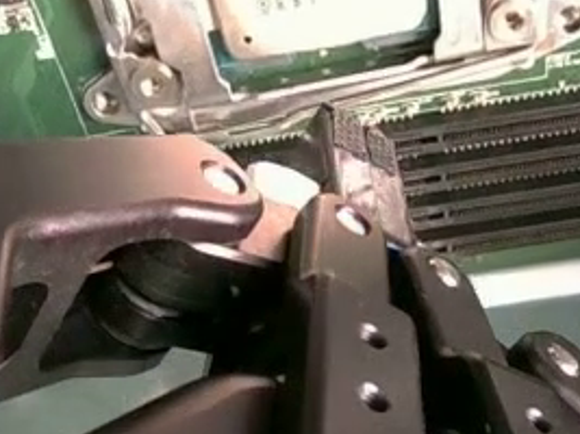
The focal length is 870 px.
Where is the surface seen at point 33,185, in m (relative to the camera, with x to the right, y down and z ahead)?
(-0.028, -0.003, 0.096)

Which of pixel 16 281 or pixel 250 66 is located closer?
pixel 16 281

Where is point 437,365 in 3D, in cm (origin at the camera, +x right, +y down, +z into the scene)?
(1.9, 1.9, 11.0)

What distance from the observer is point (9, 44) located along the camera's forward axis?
176 millimetres

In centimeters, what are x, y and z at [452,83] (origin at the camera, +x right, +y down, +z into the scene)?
(3.3, -2.7, 18.1)

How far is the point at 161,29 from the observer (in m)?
0.165

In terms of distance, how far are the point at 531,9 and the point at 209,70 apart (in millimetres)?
62

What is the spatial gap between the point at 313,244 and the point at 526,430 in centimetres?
3.8

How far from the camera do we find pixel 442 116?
18.6 cm

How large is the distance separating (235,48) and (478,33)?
4.6cm

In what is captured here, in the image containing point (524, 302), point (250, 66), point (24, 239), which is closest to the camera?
point (24, 239)

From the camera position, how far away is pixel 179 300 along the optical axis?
0.378 feet

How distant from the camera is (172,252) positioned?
111 millimetres

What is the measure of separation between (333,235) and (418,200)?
8.1 centimetres

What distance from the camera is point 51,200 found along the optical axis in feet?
0.311

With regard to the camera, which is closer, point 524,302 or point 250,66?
point 250,66

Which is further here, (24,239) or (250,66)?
(250,66)

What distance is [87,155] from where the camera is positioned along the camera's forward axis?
0.107 meters

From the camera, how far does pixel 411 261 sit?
13.1cm

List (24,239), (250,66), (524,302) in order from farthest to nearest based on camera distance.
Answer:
(524,302)
(250,66)
(24,239)

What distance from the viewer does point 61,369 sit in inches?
4.14
